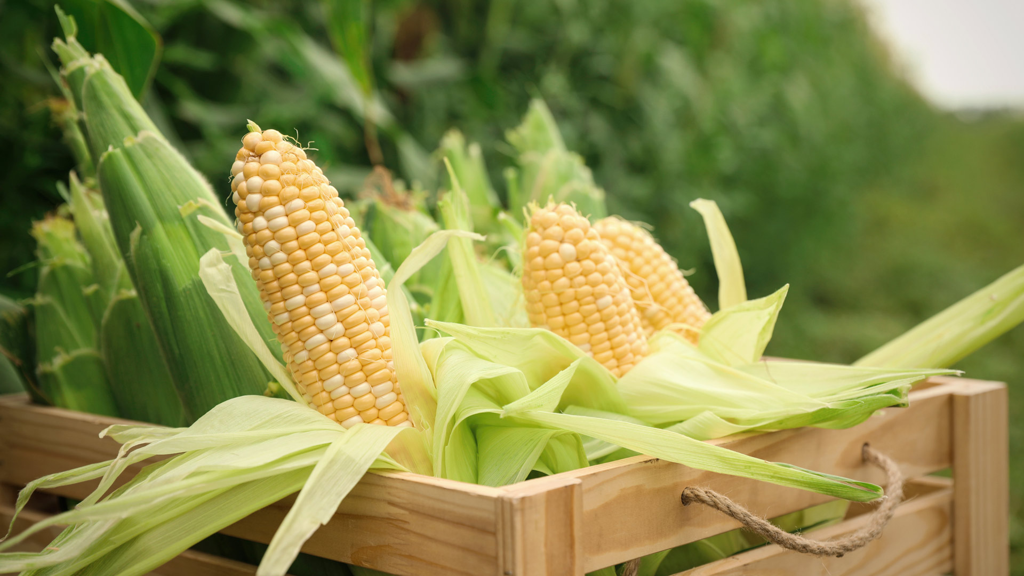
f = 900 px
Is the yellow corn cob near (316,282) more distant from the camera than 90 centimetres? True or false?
False.
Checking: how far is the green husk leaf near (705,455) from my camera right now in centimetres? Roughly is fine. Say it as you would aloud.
Forty-three centimetres.
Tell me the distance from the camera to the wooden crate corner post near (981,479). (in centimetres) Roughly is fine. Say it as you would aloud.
Sixty centimetres.
